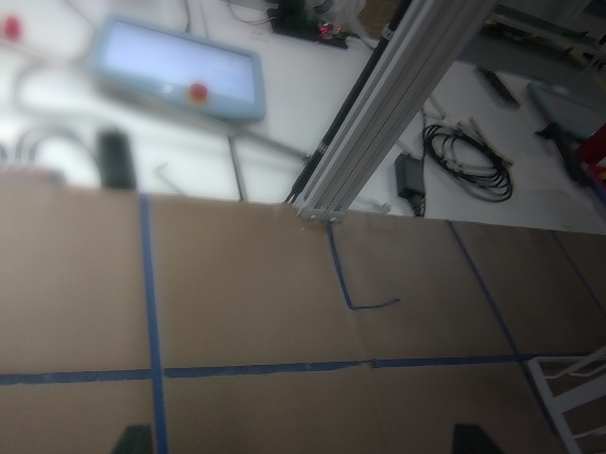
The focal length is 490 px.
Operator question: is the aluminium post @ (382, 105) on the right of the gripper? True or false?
True.

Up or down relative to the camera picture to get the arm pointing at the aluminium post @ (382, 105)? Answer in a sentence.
Camera frame says up.

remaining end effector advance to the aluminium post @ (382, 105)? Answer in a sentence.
That'd be 384 mm.

